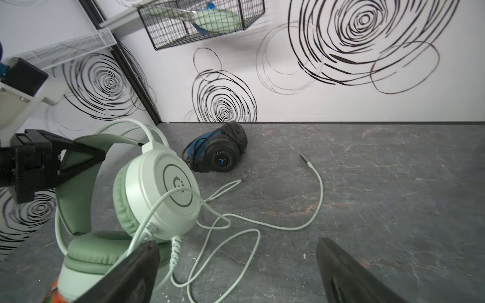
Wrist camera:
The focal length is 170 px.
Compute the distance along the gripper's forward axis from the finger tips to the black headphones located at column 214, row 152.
I'd say 33.1 cm.
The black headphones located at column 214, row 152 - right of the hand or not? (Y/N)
N
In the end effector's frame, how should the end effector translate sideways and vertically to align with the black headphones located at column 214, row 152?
Move 5.4 cm left and 11.5 cm down.
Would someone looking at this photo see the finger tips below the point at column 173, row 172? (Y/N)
Y.
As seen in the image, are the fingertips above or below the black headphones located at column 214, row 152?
In the image, the fingertips are below the black headphones located at column 214, row 152.
